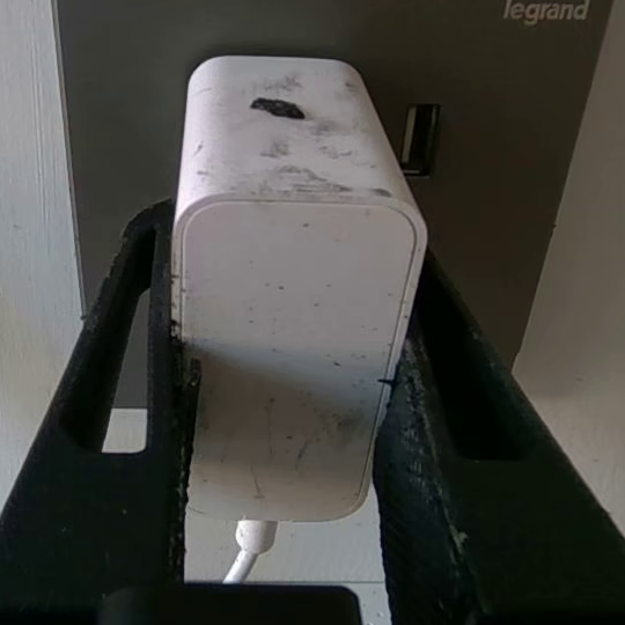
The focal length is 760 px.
Q1. After mirroring the image horizontally, which of the two has the larger x coordinate, the dark grey wall socket or the white adapter? Return JSON.
A1. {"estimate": "the white adapter"}

Q2. After turning the image a quarter turn clockwise, would the dark grey wall socket sit above or below the white adapter? Return JSON.
A2. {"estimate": "below"}

